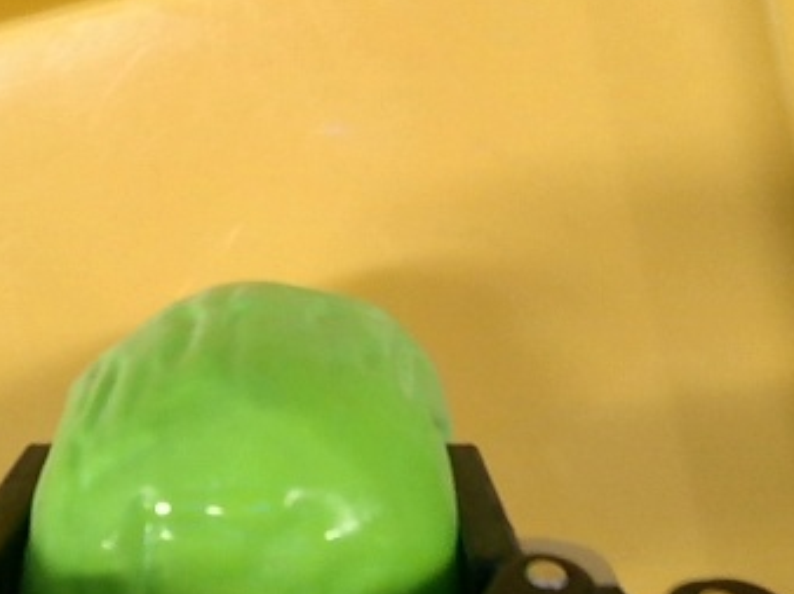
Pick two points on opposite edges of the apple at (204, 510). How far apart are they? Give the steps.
Actual span ≈ 6.1 cm
Edges: (31, 510), (456, 510)
Span in pixels = 456 − 31 = 425 px
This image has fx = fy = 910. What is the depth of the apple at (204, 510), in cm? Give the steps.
Depth = focal length × actual span ÷ span in pixels = 910 × 6.1 ÷ 425 = 13.1 cm
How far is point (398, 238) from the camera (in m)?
0.209
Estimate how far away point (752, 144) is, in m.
0.204
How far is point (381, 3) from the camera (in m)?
0.206
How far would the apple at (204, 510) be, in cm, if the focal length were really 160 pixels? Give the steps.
Depth = focal length × actual span ÷ span in pixels = 160 × 6.1 ÷ 425 = 2.3 cm
